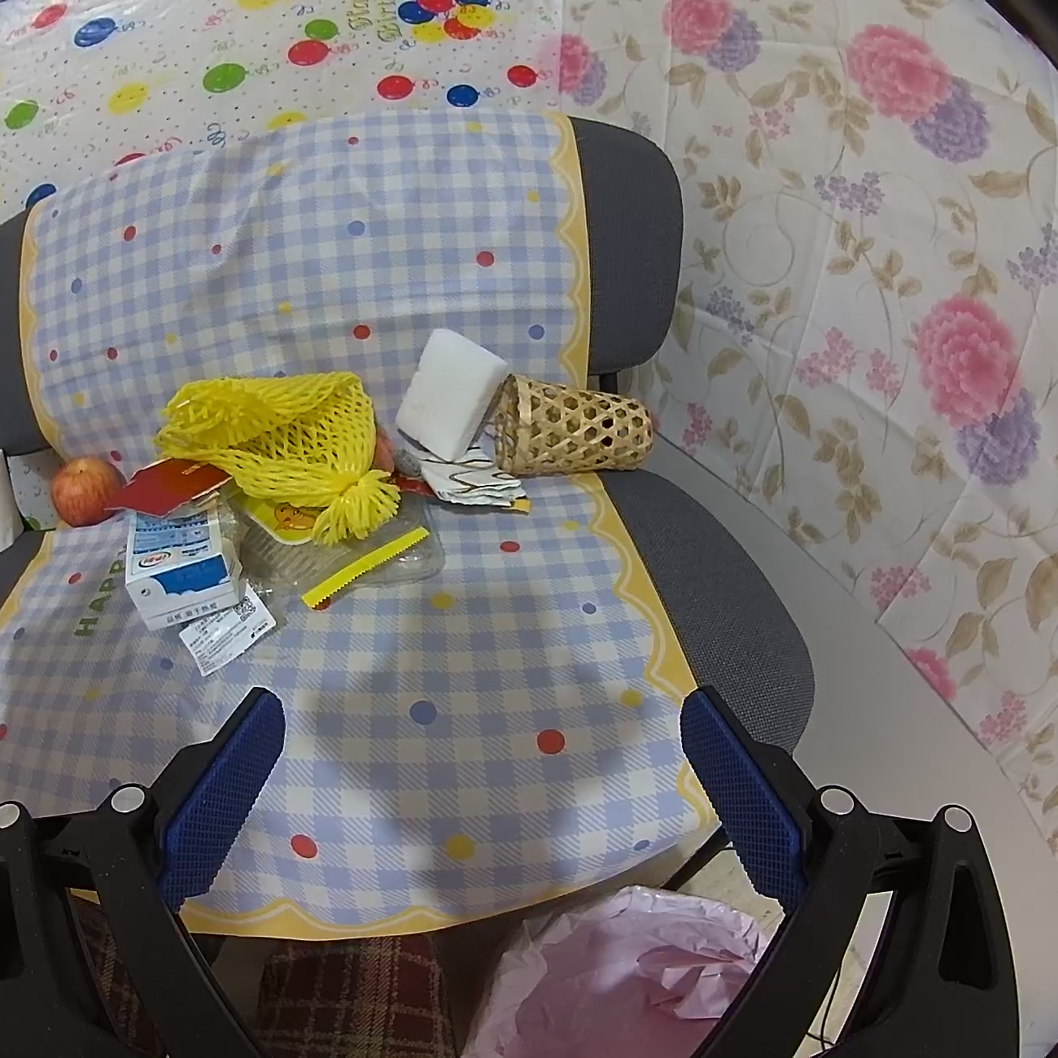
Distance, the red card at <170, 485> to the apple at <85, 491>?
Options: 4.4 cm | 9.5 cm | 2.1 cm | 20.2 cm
20.2 cm

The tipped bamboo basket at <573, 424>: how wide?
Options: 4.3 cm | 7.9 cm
7.9 cm

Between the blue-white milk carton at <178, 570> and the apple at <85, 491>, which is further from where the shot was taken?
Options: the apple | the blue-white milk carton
the apple

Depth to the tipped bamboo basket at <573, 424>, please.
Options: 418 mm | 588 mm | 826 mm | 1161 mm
418 mm

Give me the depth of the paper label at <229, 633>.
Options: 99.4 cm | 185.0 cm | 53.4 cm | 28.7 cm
28.7 cm

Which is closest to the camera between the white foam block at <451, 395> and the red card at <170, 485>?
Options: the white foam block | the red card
the red card

